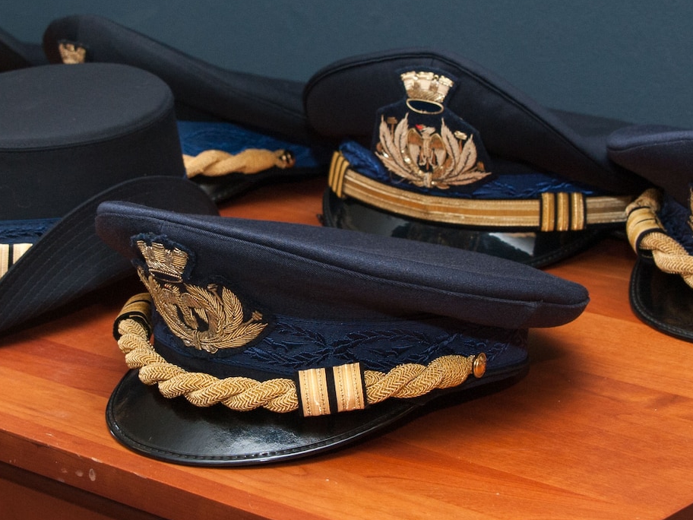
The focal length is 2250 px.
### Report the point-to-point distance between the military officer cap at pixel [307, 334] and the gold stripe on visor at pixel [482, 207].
0.9 feet

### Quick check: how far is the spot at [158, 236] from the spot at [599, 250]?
1.4 feet

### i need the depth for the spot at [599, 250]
4.9 feet

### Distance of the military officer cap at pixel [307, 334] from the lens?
3.9 feet

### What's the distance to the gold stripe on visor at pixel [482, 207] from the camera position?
4.6 feet

